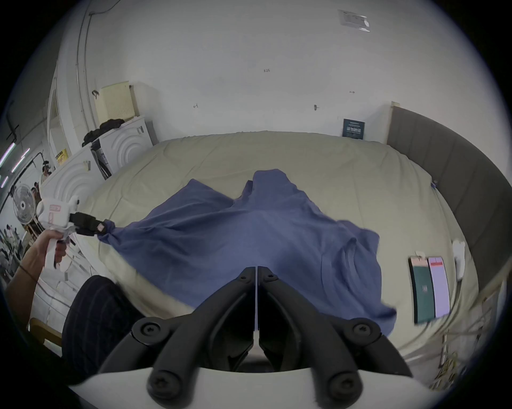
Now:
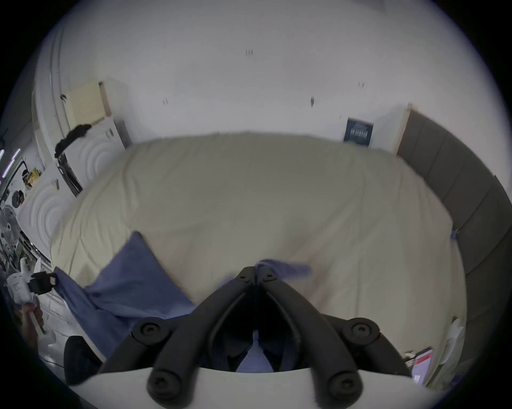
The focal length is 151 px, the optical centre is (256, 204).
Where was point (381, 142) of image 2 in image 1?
[373, 135]
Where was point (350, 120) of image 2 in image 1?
[345, 120]
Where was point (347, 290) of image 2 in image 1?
[349, 201]
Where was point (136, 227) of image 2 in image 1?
[191, 180]
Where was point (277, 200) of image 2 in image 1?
[296, 162]
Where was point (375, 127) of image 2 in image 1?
[367, 124]
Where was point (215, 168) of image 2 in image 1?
[248, 149]
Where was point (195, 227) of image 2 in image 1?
[243, 175]
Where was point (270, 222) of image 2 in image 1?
[293, 171]
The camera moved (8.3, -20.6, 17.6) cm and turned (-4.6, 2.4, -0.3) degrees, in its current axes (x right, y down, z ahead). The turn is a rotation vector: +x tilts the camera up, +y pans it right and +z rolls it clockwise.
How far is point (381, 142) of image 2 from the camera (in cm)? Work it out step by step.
Same point in image 1: (373, 135)
Lens distortion: too large to triangulate
Depth ≈ 69.5 cm
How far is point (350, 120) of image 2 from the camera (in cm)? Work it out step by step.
Same point in image 1: (345, 120)
Lens distortion: too large to triangulate
Depth ≈ 68.5 cm
